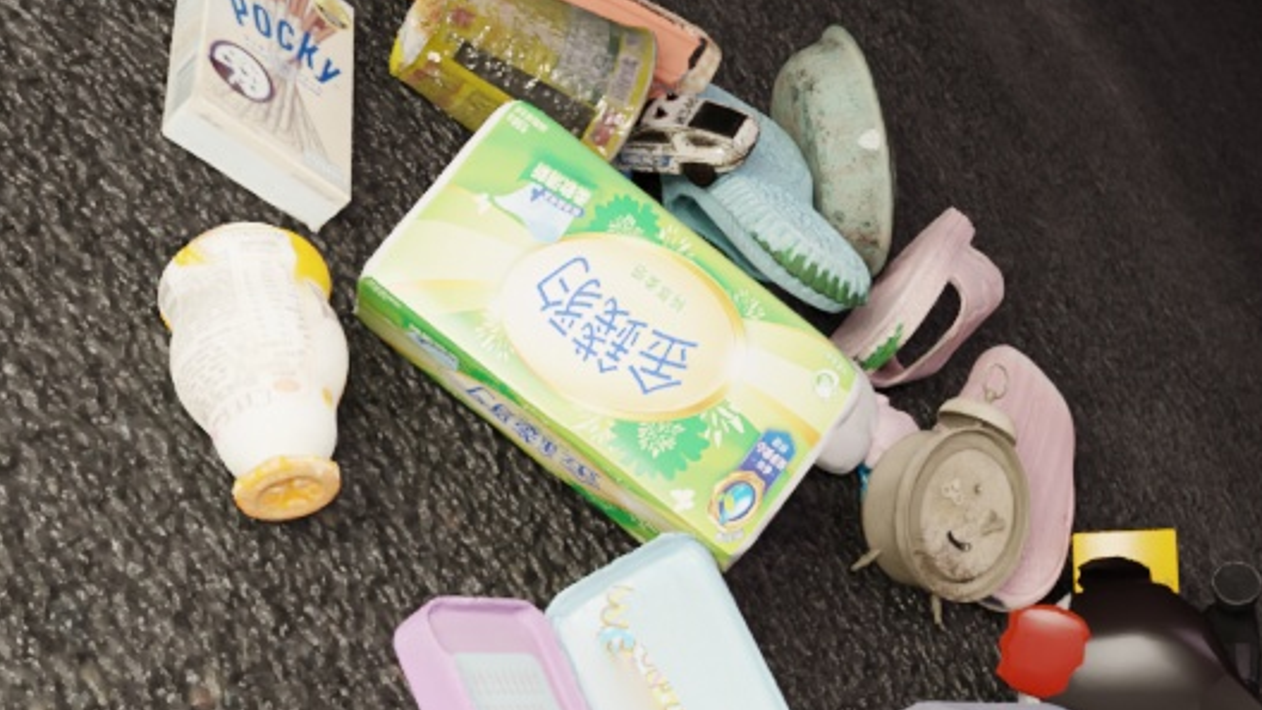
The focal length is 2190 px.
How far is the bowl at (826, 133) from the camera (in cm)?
133.9
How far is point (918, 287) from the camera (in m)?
1.315
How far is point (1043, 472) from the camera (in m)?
1.295
